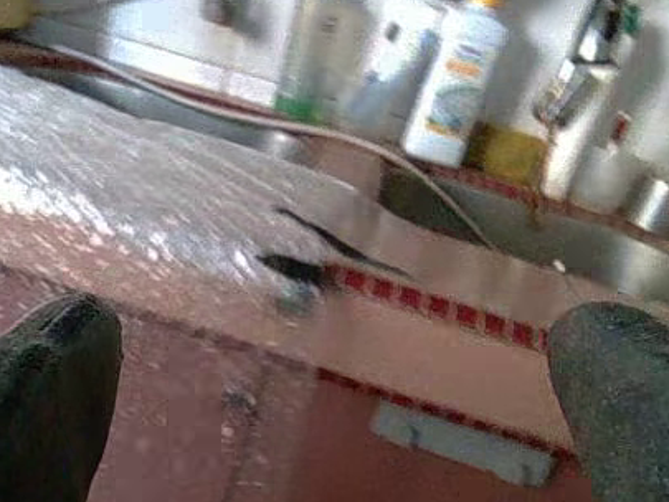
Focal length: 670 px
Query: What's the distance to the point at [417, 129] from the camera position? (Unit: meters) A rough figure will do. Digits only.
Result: 0.89
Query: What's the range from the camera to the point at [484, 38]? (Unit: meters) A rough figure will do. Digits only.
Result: 0.84
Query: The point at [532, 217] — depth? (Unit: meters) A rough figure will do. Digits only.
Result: 0.89
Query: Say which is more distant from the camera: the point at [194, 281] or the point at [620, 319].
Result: point at [194, 281]
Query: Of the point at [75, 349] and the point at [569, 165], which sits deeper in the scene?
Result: point at [569, 165]
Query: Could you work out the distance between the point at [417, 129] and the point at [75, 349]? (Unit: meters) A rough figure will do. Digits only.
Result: 0.84
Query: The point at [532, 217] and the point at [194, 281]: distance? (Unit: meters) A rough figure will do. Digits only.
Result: 0.57
